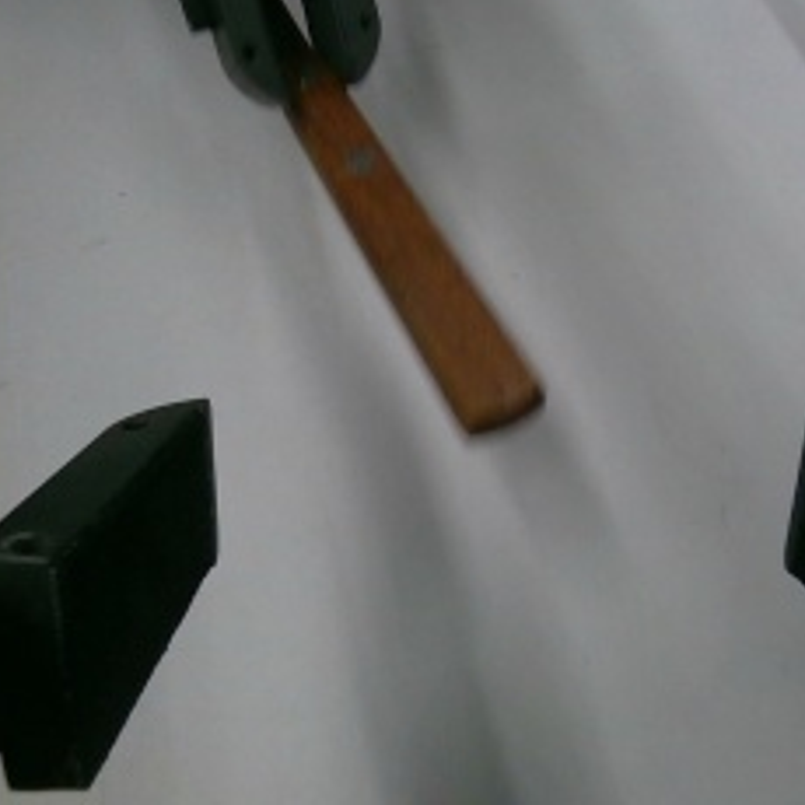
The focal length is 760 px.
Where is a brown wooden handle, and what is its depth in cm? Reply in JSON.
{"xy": [481, 372], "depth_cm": 12.9}
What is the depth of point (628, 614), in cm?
15.2
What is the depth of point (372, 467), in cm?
16.7
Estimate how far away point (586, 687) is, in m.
0.147
